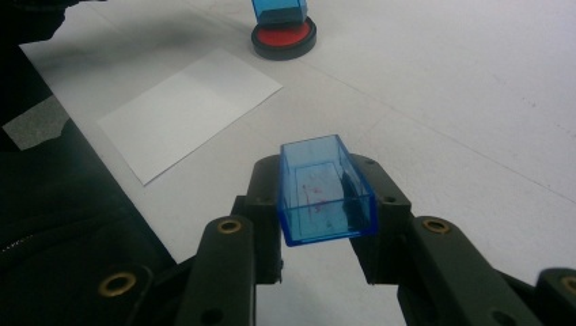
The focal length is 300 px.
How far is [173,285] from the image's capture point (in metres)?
0.064

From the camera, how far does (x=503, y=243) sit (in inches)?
6.83

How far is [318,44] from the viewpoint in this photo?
30.9 cm

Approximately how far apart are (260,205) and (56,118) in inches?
57.90

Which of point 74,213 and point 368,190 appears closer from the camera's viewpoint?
point 368,190

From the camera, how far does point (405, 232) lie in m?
0.074

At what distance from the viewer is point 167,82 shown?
0.985ft

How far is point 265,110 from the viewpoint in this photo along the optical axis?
26.0 cm

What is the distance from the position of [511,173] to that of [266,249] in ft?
0.653

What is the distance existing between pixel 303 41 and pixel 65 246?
0.850ft

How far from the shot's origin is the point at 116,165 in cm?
24.4

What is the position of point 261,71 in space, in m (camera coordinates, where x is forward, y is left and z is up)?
(0.294, 0.026, 0.091)

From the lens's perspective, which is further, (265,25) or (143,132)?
(265,25)

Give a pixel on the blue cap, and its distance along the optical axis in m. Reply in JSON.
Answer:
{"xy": [325, 189], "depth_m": 0.085}

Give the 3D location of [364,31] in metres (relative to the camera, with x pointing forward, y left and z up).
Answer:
(0.312, -0.082, 0.139)

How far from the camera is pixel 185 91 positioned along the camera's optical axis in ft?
0.946

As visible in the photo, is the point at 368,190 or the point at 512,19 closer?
the point at 368,190

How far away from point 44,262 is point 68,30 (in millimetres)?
341
